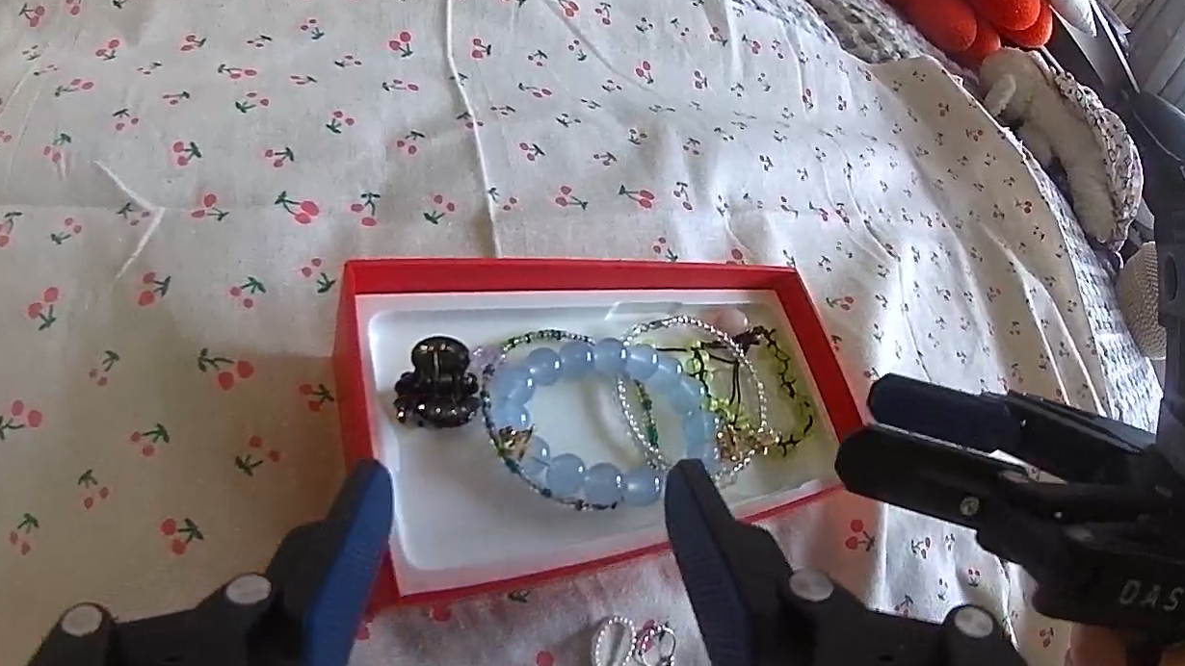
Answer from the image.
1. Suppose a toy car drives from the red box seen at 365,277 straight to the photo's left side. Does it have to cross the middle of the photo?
no
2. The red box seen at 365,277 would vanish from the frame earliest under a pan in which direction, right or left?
right
